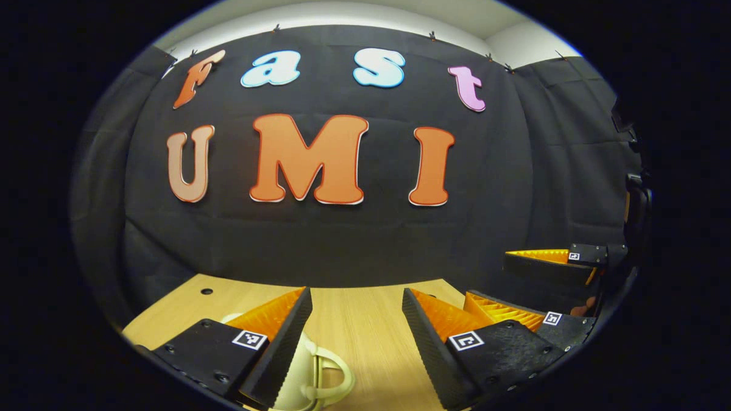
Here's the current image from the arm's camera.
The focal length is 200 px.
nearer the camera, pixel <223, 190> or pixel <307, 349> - pixel <307, 349>
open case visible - no
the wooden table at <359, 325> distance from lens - 500 mm
